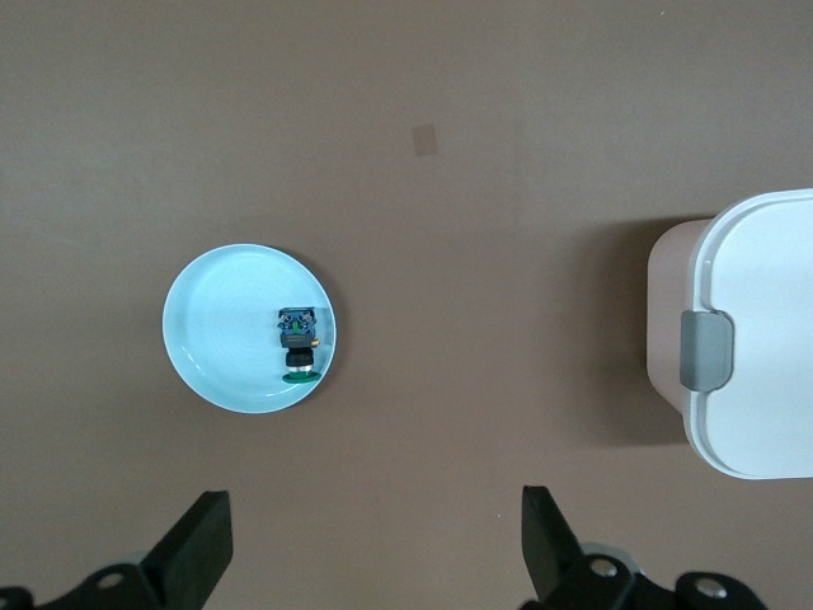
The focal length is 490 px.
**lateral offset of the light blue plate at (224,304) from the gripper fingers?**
left by 191 millimeters

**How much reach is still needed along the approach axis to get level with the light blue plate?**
approx. 368 millimeters

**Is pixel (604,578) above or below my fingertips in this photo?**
below

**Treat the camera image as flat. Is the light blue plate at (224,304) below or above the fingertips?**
above

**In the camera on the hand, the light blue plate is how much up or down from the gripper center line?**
up by 36 millimeters

